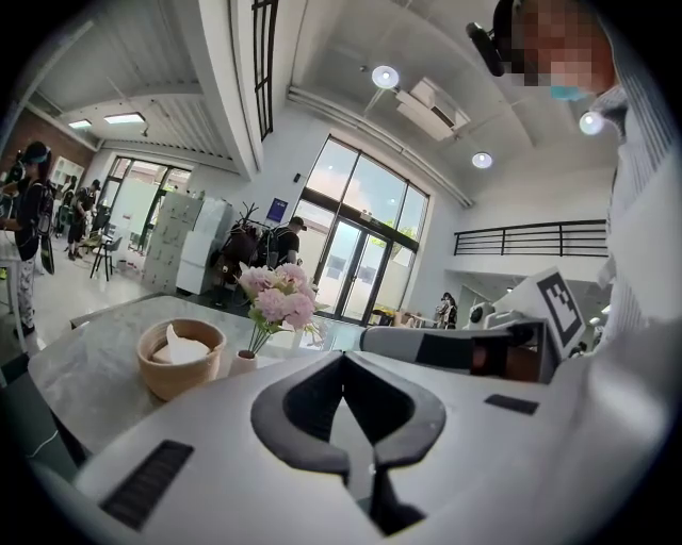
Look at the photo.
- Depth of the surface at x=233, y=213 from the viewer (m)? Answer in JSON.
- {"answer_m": 2.80}
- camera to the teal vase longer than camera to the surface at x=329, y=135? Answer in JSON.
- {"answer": null}
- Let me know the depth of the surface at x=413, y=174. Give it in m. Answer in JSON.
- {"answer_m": 4.12}
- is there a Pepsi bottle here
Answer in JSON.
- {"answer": false}
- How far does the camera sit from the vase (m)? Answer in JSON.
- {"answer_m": 0.23}
